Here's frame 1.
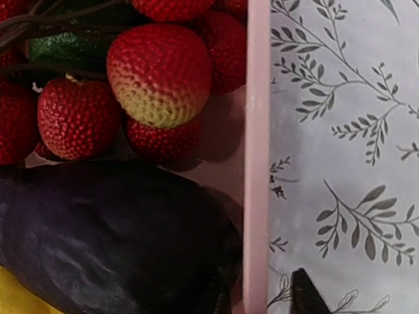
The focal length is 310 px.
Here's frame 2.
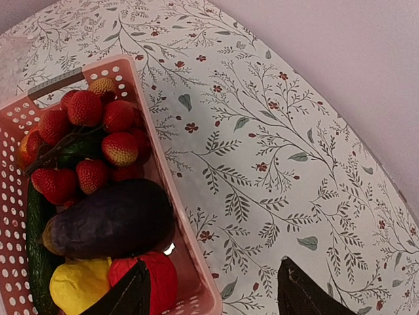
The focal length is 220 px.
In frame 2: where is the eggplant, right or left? left
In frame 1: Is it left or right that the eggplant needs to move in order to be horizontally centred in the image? right
